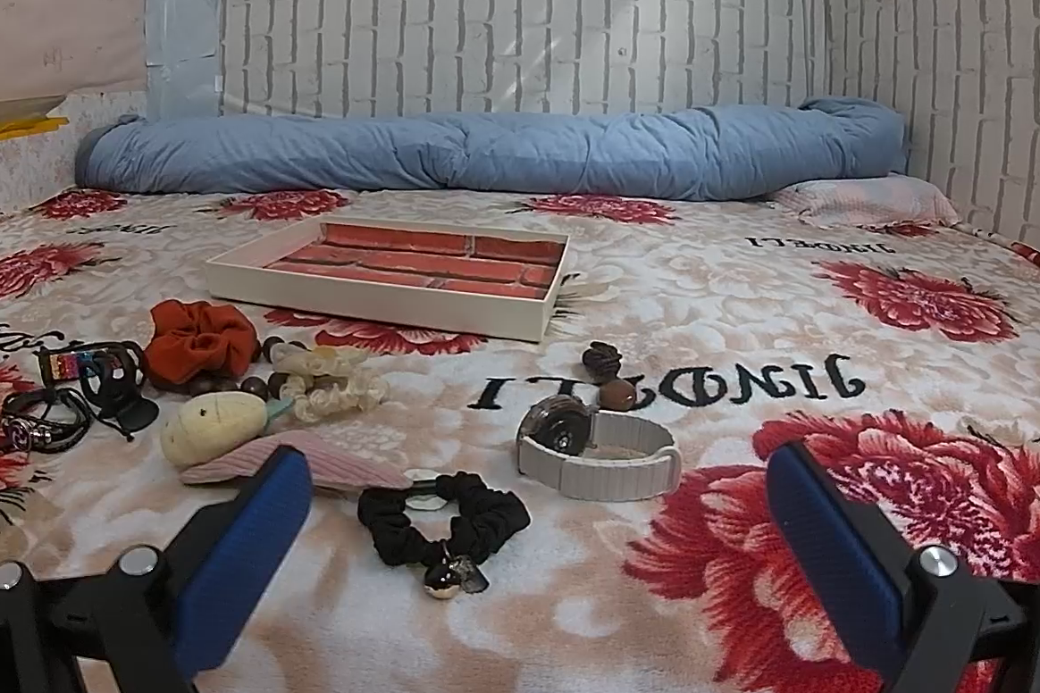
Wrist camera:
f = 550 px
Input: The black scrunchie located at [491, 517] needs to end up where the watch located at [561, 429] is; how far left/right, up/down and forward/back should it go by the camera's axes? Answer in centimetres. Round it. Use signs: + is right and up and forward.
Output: (3, 2, 6)
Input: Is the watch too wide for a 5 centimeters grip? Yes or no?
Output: Yes.
